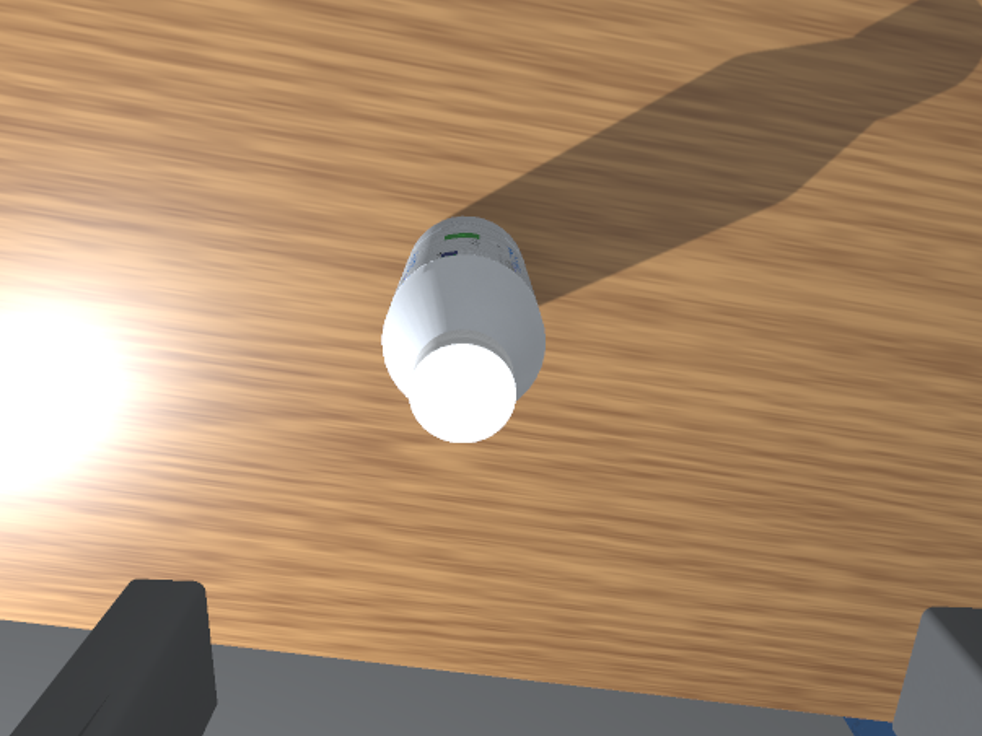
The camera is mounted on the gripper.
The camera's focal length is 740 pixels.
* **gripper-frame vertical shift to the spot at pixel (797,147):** Up 1.9 inches
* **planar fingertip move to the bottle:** Left 0.7 inches, then up 0.1 inches
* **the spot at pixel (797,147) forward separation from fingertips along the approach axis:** 10.6 inches
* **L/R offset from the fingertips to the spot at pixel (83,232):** Left 7.6 inches
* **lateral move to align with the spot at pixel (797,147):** Right 4.9 inches
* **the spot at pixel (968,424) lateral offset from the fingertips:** Right 9.2 inches
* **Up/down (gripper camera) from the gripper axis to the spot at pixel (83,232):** Up
